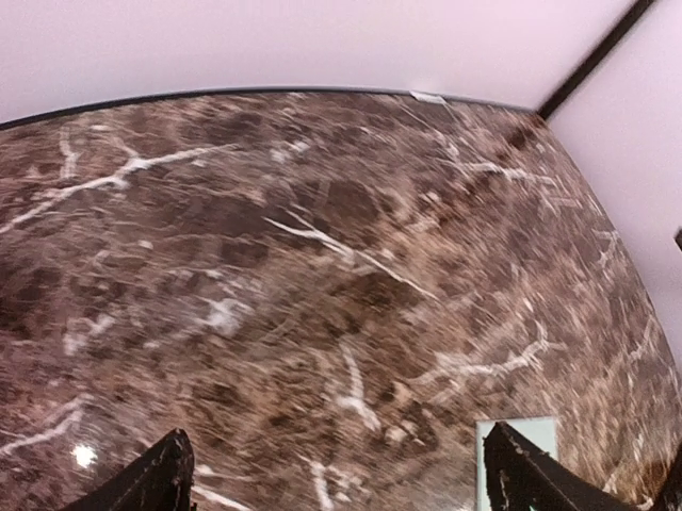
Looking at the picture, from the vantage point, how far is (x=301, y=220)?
0.32 metres

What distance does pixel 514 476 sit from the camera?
0.07 metres

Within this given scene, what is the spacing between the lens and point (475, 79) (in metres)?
0.54

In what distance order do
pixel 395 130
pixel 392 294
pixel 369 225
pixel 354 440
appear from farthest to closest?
1. pixel 395 130
2. pixel 369 225
3. pixel 392 294
4. pixel 354 440

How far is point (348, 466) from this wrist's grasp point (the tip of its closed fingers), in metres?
0.17

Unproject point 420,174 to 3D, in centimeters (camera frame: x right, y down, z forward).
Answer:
(10.2, -9.6, 40.8)

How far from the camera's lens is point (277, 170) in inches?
13.36

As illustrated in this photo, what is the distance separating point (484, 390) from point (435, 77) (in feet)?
1.48

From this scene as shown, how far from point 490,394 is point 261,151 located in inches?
12.54

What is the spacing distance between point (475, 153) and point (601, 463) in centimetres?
44.2

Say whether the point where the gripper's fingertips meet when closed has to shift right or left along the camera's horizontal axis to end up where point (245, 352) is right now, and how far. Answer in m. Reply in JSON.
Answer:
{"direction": "left", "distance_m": 0.064}

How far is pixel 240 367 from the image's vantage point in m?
0.25

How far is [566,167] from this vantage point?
584 mm

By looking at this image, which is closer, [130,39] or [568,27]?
[130,39]

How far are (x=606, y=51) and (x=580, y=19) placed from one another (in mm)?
138

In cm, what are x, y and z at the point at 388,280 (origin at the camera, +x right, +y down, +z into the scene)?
(5.0, 2.1, 32.2)

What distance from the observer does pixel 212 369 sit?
0.781 ft

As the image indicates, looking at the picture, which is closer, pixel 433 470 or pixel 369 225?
pixel 433 470

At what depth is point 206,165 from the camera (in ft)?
1.03

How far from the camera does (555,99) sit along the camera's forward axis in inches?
26.22

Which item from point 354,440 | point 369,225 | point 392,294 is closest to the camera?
point 354,440

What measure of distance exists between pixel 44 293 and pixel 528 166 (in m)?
0.63

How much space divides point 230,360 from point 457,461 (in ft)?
0.66

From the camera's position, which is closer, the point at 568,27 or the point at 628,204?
the point at 568,27

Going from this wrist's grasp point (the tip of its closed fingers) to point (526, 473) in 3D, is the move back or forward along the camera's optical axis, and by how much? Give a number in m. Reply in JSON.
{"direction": "back", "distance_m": 0.024}

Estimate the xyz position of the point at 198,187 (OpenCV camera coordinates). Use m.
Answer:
(-0.116, -0.061, 0.302)

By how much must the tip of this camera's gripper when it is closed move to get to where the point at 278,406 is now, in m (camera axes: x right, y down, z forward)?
(-0.040, 0.051, 0.149)
